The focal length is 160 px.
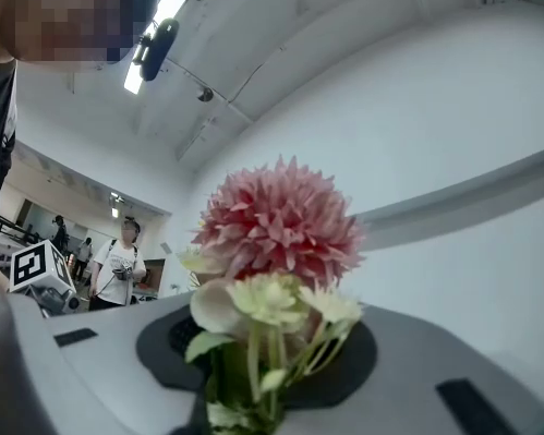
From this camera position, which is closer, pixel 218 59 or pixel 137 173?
pixel 218 59

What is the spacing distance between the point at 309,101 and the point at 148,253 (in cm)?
442.2

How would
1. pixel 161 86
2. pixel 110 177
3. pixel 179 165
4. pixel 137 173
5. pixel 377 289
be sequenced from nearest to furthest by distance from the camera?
pixel 377 289, pixel 161 86, pixel 110 177, pixel 137 173, pixel 179 165

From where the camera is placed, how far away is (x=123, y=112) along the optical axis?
5.804 feet

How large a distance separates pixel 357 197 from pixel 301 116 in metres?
0.958

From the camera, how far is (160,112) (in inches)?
71.74

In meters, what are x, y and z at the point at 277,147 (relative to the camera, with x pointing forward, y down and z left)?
(1.371, -0.611, -0.051)

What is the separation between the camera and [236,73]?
1.402 m

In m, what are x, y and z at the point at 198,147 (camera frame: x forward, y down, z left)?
(2.337, -1.102, 1.153)

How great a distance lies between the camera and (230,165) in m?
1.909

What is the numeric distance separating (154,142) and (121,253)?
6.556 ft

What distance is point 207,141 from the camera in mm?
2217

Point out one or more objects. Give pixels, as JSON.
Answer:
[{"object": "pink bloom", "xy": [278, 227]}]

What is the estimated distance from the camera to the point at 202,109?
185.8 cm

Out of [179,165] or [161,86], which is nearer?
[161,86]

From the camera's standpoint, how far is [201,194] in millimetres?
2257

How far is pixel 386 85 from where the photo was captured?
0.798 meters

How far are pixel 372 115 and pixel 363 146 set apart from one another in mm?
252
